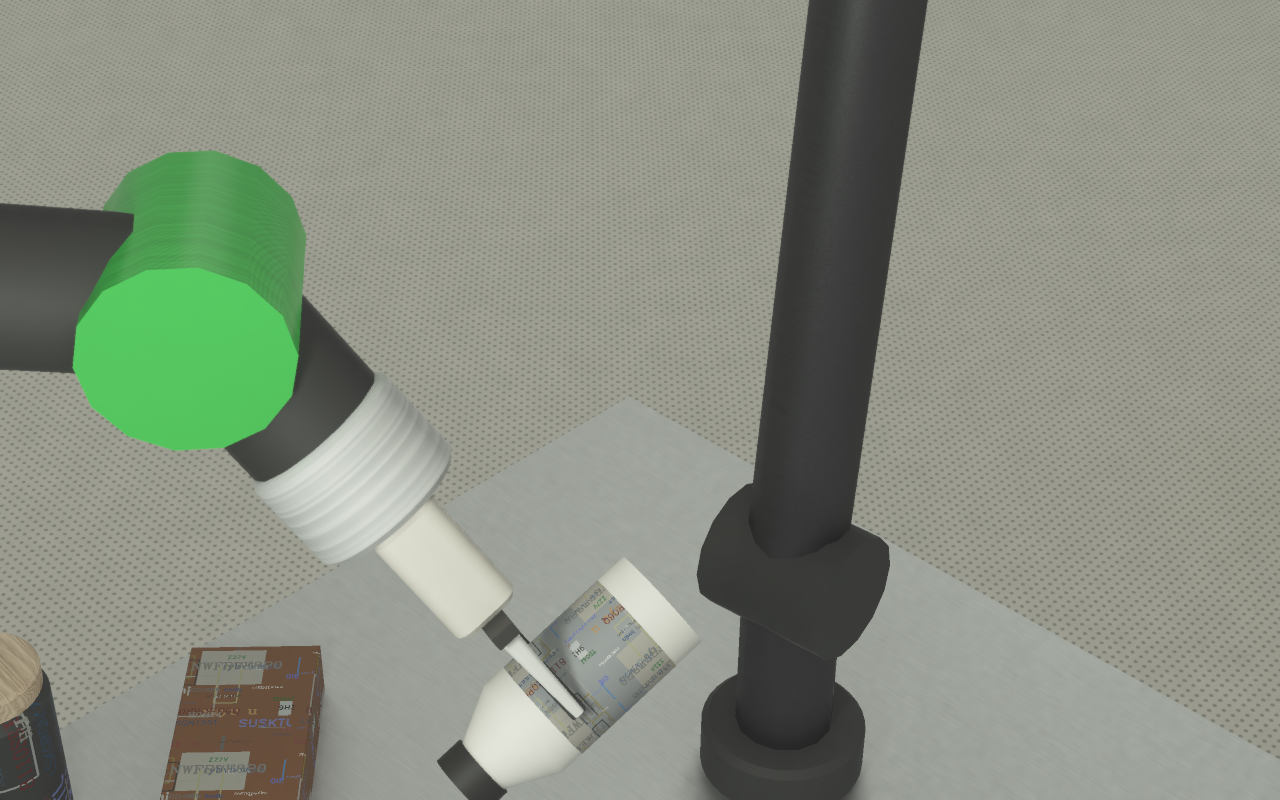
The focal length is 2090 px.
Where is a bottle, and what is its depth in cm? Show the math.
Location: (592, 663)
Edges: (458, 788), (664, 598)
Size in pixels = √((664 - 458)² + (788 - 598)²) = 280 px
Real size ≈ 11.7 cm
Depth = focal length · real size / size in pixels = 2090 · 11.7 / 280 = 87.3 cm
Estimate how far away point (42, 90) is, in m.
3.863
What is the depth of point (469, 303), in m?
3.277
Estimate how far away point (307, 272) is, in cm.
334.8
